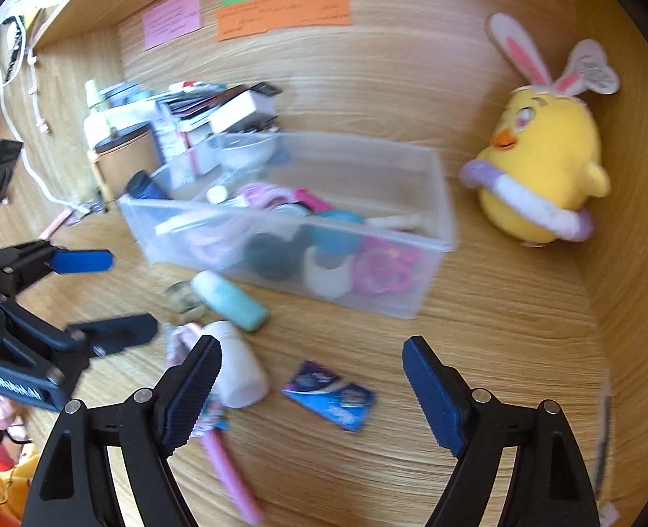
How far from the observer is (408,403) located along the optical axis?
0.463ft

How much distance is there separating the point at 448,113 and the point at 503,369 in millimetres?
313

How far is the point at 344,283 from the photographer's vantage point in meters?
0.180

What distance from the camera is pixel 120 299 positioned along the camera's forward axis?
0.658 ft

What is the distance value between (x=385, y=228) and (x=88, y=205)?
0.491 meters

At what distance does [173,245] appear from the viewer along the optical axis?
0.209m

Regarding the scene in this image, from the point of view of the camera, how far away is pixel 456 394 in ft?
0.227

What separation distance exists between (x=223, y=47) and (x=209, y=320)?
0.407 m

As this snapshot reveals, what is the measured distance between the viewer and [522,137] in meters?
0.183

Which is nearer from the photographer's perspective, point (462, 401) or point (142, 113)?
point (462, 401)

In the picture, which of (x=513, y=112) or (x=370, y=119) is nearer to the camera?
(x=513, y=112)

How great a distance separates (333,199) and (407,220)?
9.3cm

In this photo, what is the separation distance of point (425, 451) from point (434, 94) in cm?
37.7

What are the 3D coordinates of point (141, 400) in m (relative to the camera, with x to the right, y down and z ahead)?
(-0.054, 0.040, 0.060)

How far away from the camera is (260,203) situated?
251mm

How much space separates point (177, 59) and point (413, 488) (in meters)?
0.611

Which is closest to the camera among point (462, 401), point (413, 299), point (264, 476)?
point (462, 401)

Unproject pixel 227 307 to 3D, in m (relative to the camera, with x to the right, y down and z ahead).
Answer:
(-0.069, 0.031, 0.184)

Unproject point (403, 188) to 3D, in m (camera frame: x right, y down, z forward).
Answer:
(0.085, -0.080, 0.274)

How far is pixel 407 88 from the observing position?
0.293 m

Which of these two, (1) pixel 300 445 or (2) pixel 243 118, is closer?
(1) pixel 300 445

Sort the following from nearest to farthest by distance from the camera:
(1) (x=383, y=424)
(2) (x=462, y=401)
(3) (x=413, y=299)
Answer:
(2) (x=462, y=401)
(1) (x=383, y=424)
(3) (x=413, y=299)

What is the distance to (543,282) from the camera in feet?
0.674
